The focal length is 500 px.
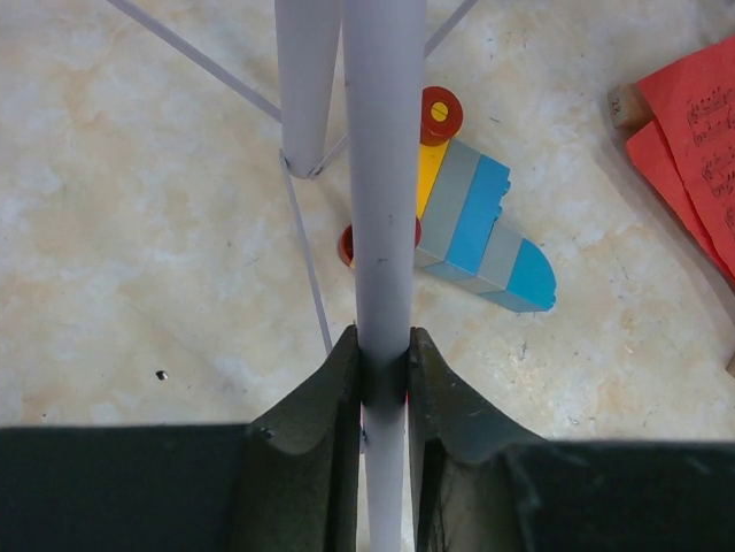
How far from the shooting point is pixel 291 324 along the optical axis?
277mm

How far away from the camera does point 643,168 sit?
0.30m

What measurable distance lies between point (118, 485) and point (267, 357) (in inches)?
9.64

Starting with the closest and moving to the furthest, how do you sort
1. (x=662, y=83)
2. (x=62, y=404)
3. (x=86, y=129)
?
(x=62, y=404) → (x=86, y=129) → (x=662, y=83)

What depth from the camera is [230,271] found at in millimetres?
277

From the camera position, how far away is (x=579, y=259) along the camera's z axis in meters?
0.31

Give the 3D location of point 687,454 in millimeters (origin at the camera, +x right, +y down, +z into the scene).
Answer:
(21, 12, 32)

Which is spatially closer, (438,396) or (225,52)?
(438,396)

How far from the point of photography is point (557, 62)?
32.6 centimetres

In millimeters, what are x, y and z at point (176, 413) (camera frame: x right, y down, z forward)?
(-100, 72, 262)

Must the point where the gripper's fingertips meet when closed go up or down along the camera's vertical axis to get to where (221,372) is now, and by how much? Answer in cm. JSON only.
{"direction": "down", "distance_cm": 3.2}

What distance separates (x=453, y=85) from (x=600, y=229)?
0.13 meters

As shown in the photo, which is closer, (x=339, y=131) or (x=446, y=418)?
(x=446, y=418)

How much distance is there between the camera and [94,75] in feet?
0.93

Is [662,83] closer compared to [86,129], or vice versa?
[86,129]

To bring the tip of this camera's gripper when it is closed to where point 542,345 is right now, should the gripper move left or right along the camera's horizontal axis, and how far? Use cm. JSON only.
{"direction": "right", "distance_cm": 9.9}

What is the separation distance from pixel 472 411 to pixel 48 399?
250mm

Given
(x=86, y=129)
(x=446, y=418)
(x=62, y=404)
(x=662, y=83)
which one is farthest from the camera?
(x=662, y=83)

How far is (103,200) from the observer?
0.27 meters

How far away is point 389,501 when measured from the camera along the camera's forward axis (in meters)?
0.16

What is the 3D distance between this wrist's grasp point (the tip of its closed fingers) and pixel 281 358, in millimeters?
137

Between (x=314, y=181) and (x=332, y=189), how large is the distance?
1.2 cm

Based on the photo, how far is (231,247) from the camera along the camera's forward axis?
279 mm

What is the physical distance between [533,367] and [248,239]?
0.18m

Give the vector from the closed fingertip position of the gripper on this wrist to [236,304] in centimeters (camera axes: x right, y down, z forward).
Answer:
(-7.8, -0.4, 12.5)

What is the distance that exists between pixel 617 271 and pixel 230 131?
25.2cm

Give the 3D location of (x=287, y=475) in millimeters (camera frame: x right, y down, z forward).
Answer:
(-7, 18, 45)
